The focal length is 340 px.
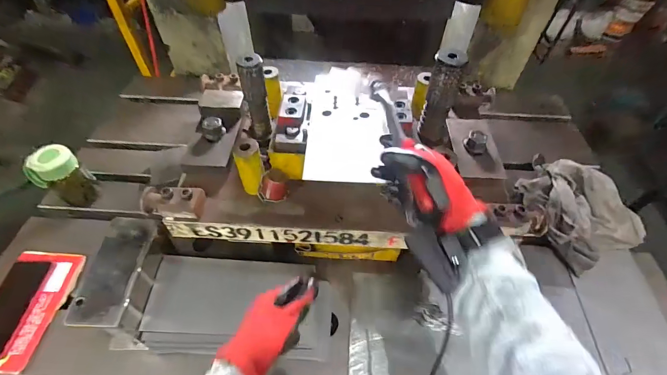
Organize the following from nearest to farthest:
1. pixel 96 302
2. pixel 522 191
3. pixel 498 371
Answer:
pixel 498 371
pixel 96 302
pixel 522 191

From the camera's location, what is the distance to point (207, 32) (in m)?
0.945

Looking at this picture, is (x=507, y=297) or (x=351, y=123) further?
(x=351, y=123)

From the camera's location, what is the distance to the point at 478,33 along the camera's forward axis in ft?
2.878

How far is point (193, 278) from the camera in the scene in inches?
23.00

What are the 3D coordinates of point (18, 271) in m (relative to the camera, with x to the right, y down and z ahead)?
(-0.576, 0.153, 0.612)

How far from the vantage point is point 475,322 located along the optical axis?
332 mm

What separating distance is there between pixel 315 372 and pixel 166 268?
0.972ft

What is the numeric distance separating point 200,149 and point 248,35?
0.709 meters

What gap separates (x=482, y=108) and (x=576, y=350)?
553 mm

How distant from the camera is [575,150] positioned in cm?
87.6

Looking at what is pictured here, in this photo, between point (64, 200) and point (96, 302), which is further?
point (64, 200)

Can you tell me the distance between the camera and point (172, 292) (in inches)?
21.96

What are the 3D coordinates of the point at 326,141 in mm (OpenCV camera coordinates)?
(-11, -73, 537)

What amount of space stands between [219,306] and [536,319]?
1.632ft

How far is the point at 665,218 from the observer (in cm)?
204.0

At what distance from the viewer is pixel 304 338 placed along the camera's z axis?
554 mm

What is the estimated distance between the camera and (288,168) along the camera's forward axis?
1.880 feet

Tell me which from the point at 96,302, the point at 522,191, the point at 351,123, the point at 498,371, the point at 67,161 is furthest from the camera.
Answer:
the point at 522,191

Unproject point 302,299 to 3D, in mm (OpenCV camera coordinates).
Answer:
(-36, 130, 388)

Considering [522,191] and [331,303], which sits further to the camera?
[522,191]

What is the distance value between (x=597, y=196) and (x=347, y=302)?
56.7 cm

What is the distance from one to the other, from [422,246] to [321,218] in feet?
0.782
